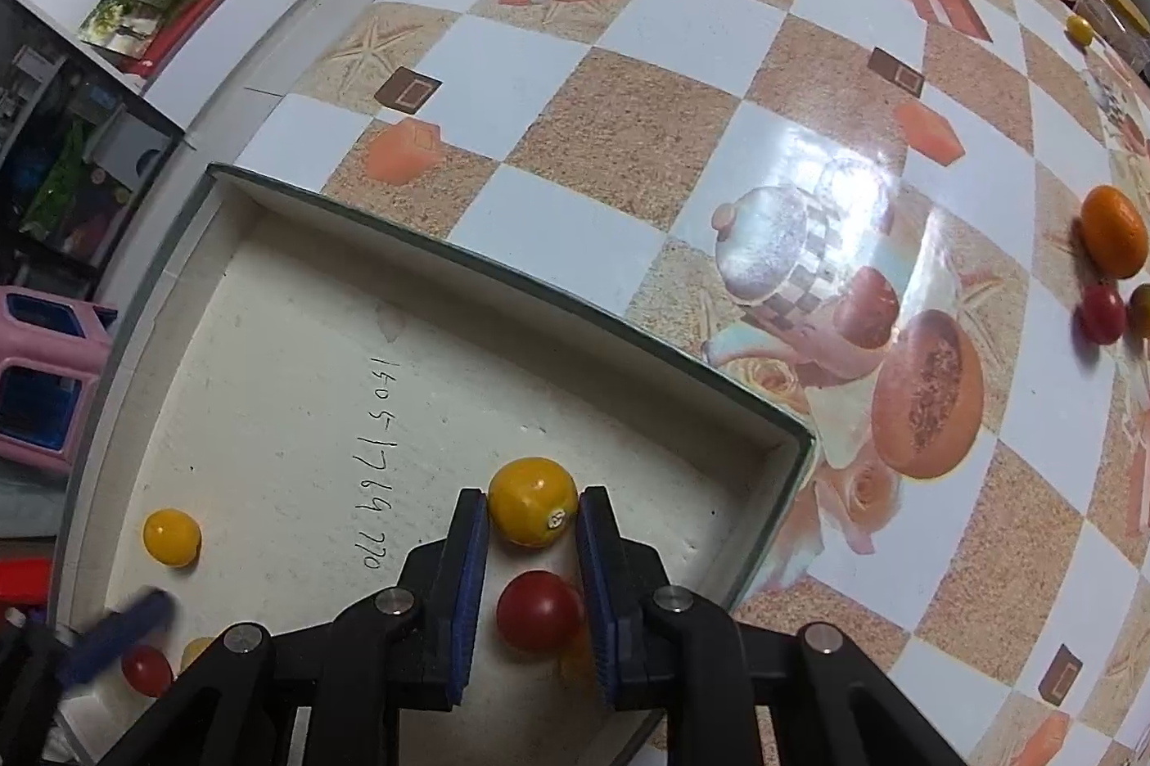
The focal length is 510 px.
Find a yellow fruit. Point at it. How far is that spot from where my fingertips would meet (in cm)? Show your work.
Where the fingertips would meet: at (533, 517), depth ≈ 12.9 cm
Yellow fruit: at (532, 502), depth ≈ 11.2 cm
Forward = object depth − fingertip depth = 11.2 − 12.9 = -1.7 cm
Right of the fingertips ≈ 0.0 cm
Down from the fingertips ≈ -0.8 cm
Straight-line distance = √(forward² + right² + down²) = √((-1.7)² + 0.0² + (-0.8)²) = 1.9 cm
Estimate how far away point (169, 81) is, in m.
0.867
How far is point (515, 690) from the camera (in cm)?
12.2
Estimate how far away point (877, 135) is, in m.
0.133
